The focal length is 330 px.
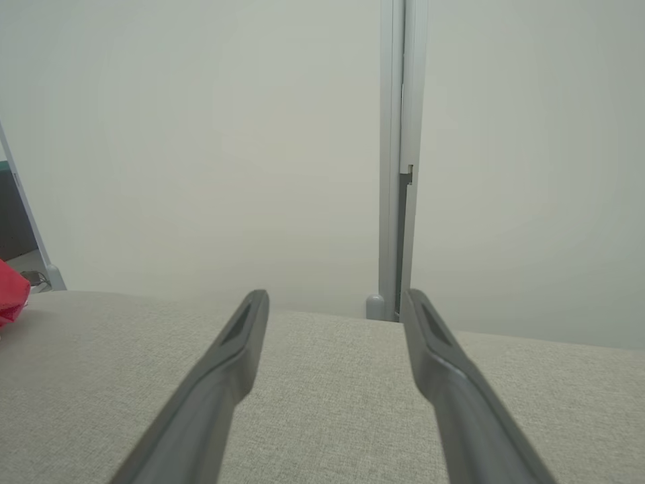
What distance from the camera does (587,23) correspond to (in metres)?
0.452

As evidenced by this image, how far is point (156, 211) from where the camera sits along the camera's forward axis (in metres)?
0.787

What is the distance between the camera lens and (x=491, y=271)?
1.946 ft

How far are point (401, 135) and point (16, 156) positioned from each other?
3.188 feet

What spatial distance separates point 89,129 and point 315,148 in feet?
1.769

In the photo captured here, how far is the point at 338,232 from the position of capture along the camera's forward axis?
2.189 feet

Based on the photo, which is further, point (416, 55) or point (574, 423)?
point (416, 55)

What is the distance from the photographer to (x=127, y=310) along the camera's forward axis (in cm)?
41.9

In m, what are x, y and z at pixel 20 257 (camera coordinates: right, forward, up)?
(-1.703, 1.850, -0.084)

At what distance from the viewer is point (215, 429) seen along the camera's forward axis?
0.205ft

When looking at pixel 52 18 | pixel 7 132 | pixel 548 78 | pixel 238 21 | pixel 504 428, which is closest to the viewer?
pixel 504 428

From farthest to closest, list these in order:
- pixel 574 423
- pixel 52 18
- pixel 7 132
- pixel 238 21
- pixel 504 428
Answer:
pixel 7 132, pixel 52 18, pixel 238 21, pixel 574 423, pixel 504 428

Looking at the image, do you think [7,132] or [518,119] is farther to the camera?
[7,132]

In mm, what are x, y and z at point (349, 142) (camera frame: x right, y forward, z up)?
(48, 607, 176)

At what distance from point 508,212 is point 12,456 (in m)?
0.654

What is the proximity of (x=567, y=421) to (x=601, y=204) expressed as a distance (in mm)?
437

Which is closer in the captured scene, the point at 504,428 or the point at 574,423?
the point at 504,428

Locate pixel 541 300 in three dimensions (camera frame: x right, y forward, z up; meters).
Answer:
(0.394, 0.579, -0.106)

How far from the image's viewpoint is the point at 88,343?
0.336 metres

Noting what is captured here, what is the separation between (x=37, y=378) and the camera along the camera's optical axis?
0.281 meters

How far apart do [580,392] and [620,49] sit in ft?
1.576

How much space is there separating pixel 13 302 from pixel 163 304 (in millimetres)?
154

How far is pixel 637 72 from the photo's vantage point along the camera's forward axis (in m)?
0.448
